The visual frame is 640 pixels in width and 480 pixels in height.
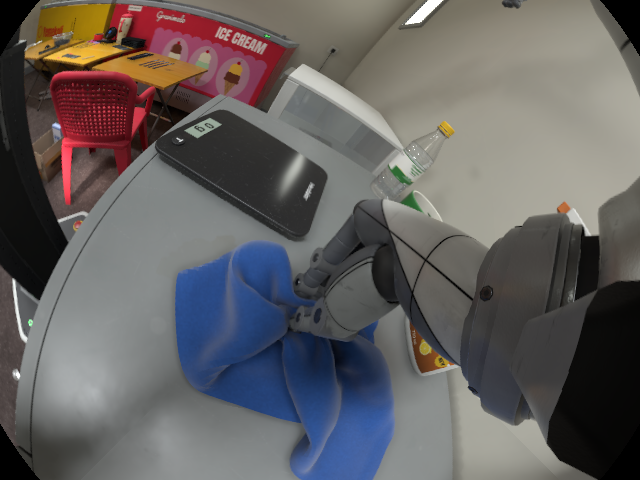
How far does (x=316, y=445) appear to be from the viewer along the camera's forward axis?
10.7cm

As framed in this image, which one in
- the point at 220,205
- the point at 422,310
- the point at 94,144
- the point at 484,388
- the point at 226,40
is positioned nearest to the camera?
the point at 484,388

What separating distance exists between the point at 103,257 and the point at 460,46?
1.069 metres

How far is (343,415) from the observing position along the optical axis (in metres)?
0.160

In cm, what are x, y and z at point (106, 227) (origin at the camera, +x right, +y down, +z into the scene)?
(-19.0, -1.1, 13.3)

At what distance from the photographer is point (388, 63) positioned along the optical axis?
100.8 cm

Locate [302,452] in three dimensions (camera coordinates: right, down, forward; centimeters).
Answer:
(-1.3, 15.7, 11.0)

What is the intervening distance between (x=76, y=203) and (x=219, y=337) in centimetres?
130.4

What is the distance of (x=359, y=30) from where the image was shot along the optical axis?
1368 mm

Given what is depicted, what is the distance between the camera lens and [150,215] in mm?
168

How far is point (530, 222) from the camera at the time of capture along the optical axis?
4.0cm

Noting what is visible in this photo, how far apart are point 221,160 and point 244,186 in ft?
0.157

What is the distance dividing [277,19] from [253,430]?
2465mm

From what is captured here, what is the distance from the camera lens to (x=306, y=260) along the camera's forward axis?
250 millimetres

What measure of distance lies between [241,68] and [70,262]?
5.417ft

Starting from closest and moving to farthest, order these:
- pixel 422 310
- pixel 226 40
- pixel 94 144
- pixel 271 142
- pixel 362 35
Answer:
pixel 422 310, pixel 271 142, pixel 94 144, pixel 226 40, pixel 362 35

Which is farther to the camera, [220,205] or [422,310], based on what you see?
[220,205]

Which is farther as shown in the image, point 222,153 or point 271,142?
point 271,142

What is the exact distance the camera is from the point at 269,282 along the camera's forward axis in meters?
0.168

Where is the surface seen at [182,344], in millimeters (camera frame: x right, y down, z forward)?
(-100, 76, 127)

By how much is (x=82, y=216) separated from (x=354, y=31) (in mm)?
2352

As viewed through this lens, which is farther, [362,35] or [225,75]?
[362,35]

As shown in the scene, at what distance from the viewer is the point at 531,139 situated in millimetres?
254
